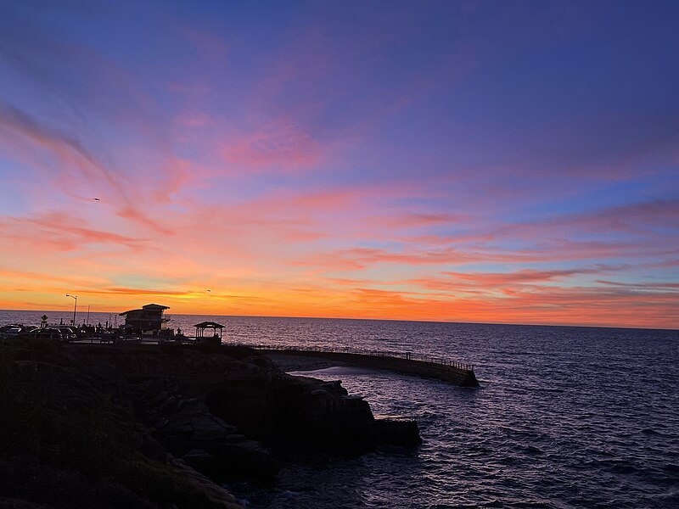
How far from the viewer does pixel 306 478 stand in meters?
32.7

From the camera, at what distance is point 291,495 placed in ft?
96.6

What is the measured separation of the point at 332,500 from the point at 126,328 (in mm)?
42707

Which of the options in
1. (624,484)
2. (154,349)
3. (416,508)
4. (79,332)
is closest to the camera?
(416,508)

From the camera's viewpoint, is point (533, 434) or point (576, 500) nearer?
point (576, 500)

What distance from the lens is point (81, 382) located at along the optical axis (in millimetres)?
30984

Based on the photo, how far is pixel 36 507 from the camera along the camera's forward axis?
12.5 m

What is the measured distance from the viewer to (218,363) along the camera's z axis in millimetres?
43906

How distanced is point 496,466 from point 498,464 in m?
0.50

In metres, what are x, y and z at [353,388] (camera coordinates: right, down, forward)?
(2.12, 20.36, 68.62)

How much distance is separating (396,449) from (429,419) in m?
12.2

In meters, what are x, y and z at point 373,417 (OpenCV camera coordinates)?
(3.38, 16.07, 44.59)

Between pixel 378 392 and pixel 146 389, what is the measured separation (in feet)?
120

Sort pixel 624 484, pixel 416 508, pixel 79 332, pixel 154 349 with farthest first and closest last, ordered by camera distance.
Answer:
pixel 79 332
pixel 154 349
pixel 624 484
pixel 416 508

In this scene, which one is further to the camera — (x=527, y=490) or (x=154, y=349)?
(x=154, y=349)

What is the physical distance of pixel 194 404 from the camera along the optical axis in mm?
36000

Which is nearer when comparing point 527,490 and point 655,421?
point 527,490

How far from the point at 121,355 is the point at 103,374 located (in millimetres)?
3661

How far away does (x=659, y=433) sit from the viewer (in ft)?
161

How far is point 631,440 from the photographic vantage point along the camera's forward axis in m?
46.2

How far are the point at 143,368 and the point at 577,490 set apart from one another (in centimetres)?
3731

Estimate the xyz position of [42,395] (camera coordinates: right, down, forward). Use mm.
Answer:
(-15377, 7325, 23500)

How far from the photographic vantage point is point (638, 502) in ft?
101
